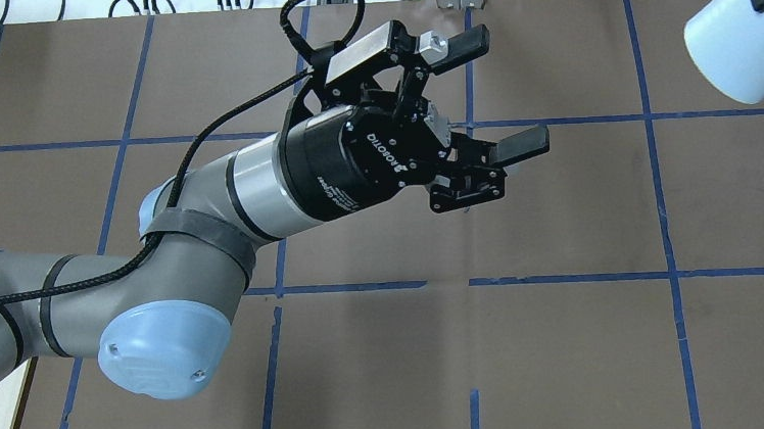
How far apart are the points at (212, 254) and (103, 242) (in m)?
0.517
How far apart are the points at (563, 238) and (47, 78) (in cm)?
80.1
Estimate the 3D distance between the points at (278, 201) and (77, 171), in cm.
63.1
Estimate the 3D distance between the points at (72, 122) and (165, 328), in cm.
72.8
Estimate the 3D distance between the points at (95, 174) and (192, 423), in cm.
40.2
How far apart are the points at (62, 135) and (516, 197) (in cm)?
65.3
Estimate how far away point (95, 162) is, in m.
0.992
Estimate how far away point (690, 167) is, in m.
0.939
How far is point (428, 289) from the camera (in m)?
0.883
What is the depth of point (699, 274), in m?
0.871
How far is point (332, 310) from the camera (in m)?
0.876
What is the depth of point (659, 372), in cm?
82.5
